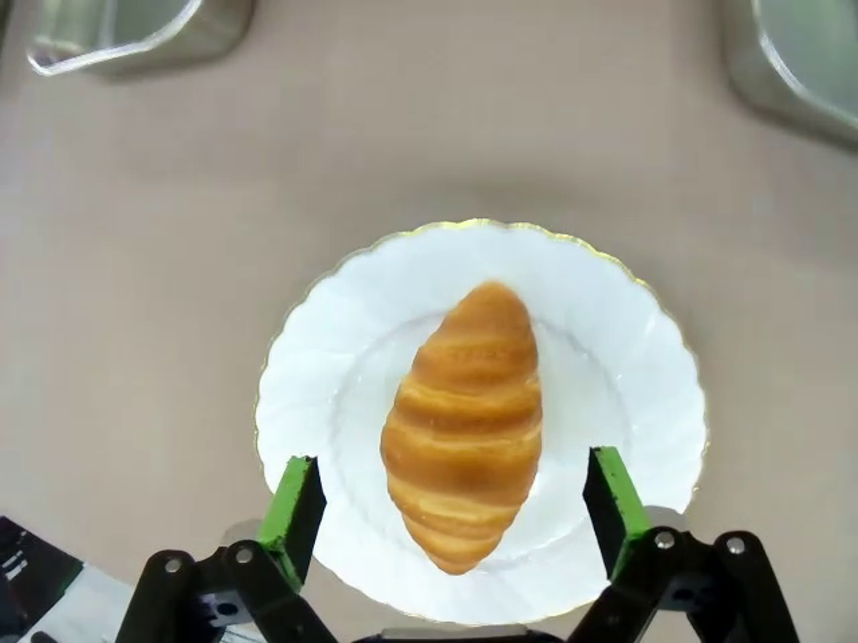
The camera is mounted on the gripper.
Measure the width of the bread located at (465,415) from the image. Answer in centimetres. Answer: ~6.5 cm
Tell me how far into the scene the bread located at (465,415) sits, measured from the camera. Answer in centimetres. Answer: ~18.6 cm
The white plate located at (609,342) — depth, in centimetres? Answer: ~20.0 cm
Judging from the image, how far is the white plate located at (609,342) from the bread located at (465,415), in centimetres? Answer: ~7.1 cm
